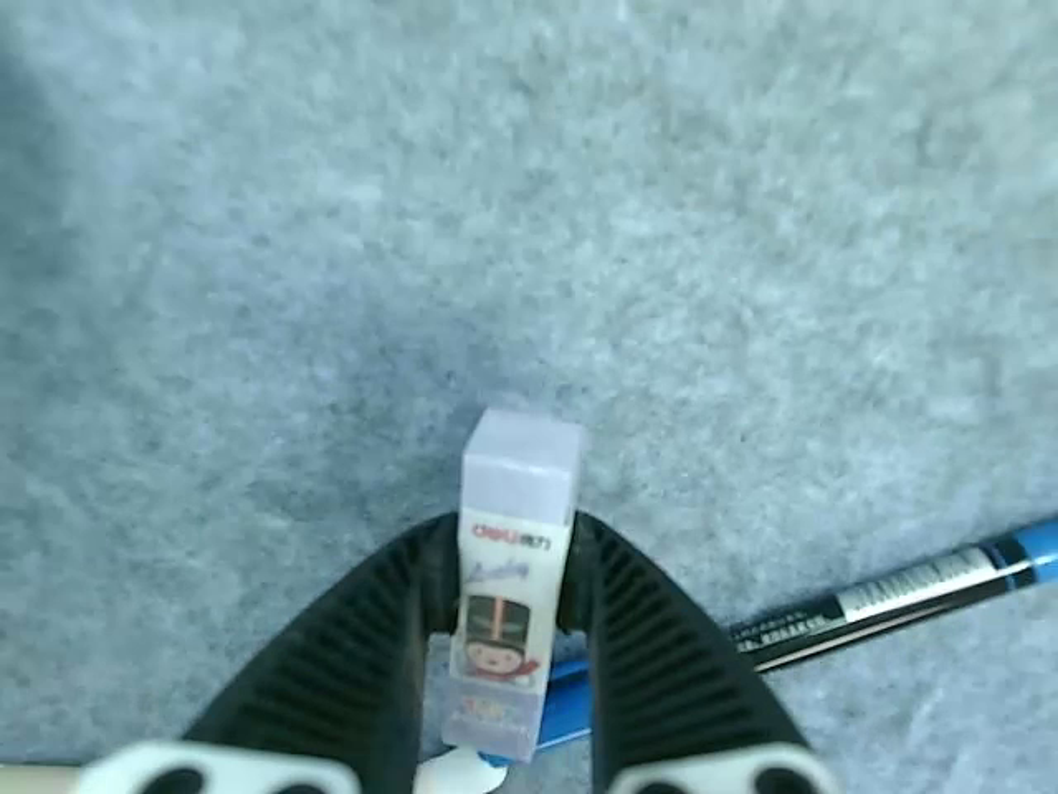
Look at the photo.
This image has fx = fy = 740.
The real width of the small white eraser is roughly 1.6 cm.
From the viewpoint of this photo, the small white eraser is 11.2 cm away.
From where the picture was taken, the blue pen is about 14.2 cm away.
